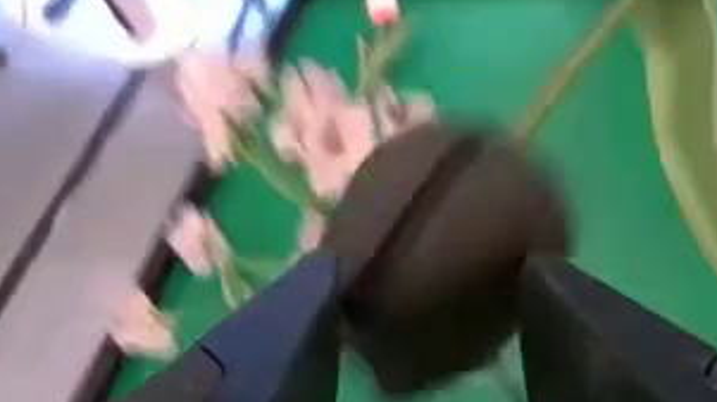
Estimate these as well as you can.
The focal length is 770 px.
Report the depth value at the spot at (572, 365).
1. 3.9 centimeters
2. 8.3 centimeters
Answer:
2
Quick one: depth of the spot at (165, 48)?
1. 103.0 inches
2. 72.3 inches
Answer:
1
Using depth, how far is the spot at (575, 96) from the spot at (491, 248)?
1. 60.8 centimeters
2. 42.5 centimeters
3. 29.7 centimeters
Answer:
1
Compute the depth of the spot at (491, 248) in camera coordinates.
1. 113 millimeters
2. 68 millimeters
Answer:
1
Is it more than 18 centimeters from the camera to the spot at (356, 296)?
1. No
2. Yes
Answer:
1
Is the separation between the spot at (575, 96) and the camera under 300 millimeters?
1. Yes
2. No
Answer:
2
